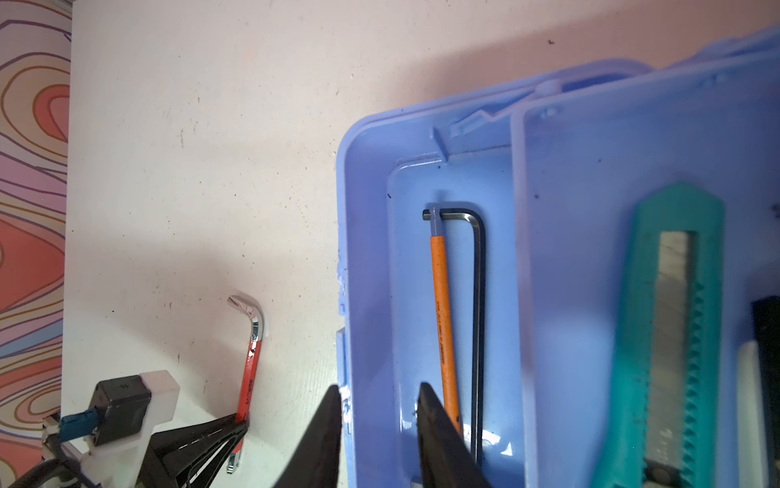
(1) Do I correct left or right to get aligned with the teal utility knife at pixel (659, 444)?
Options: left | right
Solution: right
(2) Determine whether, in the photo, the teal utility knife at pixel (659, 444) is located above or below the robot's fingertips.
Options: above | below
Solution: below
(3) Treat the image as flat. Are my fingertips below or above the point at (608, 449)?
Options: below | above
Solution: above
